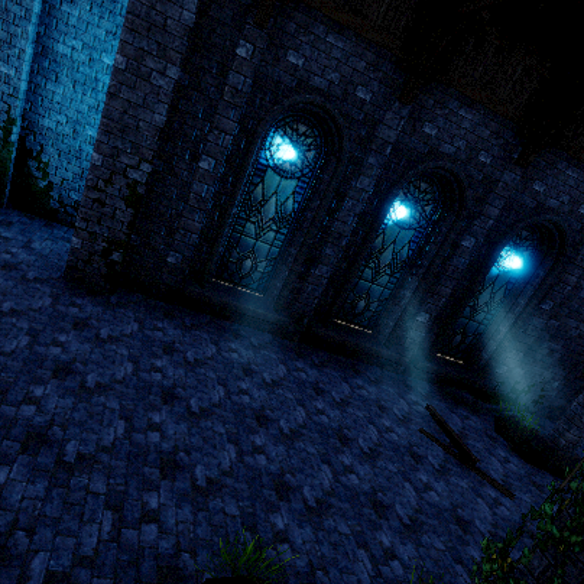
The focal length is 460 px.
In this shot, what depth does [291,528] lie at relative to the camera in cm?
509

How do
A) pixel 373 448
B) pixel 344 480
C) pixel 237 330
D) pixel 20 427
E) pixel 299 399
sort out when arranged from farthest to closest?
pixel 237 330, pixel 299 399, pixel 373 448, pixel 344 480, pixel 20 427

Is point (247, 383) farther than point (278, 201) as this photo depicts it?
No

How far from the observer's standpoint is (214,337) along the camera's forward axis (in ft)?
30.1

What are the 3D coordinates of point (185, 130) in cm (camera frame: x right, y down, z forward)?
(-197, -288, 880)

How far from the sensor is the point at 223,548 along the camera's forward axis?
4.26 m

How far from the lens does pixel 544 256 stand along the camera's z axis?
1198 centimetres

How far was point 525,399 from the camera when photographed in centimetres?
1331

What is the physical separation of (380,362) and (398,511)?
5.56 meters

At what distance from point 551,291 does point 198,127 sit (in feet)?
30.2

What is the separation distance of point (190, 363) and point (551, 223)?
8706mm

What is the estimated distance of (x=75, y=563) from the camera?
3576 mm

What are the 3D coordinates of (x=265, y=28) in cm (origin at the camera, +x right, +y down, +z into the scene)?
(-48, -432, 838)

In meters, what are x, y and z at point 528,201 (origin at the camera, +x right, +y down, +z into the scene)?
(5.17, -1.89, 11.01)

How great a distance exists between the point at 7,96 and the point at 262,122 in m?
5.87

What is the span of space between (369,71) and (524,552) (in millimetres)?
8238

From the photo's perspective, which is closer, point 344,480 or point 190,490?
point 190,490

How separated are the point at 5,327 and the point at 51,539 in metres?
3.78

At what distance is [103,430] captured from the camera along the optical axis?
5.27 metres

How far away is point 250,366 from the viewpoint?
8653 mm

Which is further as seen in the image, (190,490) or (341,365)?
(341,365)

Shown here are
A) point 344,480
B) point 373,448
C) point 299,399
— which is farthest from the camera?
point 299,399

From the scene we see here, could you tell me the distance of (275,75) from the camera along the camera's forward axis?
8873mm
